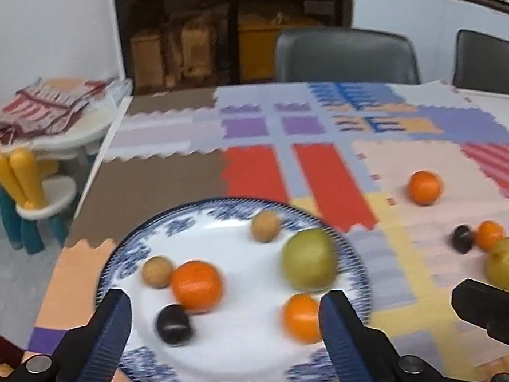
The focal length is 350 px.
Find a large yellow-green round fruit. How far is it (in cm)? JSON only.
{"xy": [310, 256], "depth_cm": 24.9}
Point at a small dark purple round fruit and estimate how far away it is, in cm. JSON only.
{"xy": [173, 323], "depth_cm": 23.0}
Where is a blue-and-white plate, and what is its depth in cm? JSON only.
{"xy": [240, 365], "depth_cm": 22.4}
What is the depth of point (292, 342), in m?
0.235
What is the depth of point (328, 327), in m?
0.107
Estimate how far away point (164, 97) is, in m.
0.642
